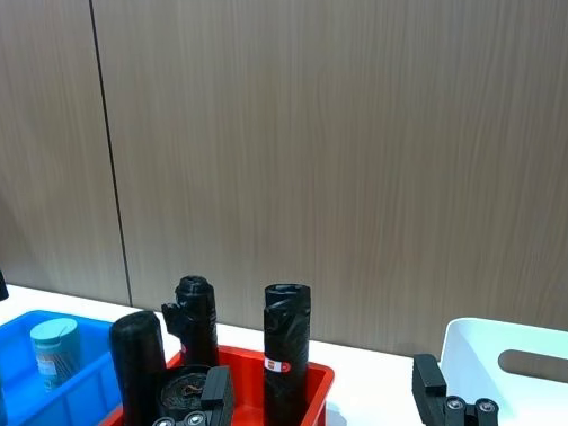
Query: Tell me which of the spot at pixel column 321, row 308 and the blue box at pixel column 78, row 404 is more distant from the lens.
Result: The spot at pixel column 321, row 308, I'd say.
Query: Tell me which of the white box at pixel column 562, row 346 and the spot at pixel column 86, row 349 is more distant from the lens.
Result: The spot at pixel column 86, row 349, I'd say.
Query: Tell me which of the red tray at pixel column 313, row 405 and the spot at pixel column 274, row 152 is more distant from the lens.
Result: The spot at pixel column 274, row 152, I'd say.
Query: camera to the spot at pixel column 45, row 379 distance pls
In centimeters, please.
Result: About 52.2 centimeters.
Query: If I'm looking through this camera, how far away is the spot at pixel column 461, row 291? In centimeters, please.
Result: Looks like 55.2 centimeters.
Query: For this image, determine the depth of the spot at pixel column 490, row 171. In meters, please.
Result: 0.503 meters from the camera.
